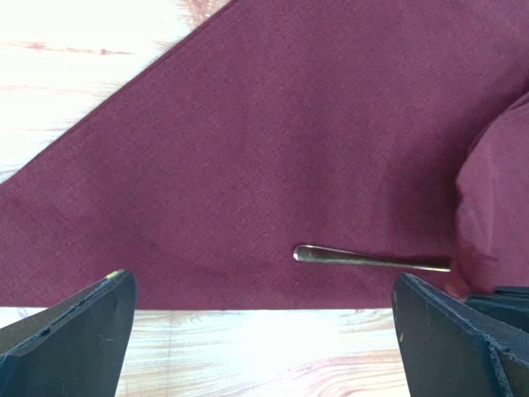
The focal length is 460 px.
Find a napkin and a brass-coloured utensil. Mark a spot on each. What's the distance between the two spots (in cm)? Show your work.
Napkin: pixel (306, 124), depth ≈ 32.0 cm
Brass-coloured utensil: pixel (370, 258), depth ≈ 33.9 cm
Offset in the image plane ≈ 10.6 cm
Depth offset = 33.9 - 32.0 = 1.9 cm
Straight-line distance = √(offset in the image plane² + depth offset²) = √(10.6² + 1.9²) = 10.8 cm
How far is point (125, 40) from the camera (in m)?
0.285
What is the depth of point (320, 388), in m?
0.338
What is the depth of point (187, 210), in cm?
30.0
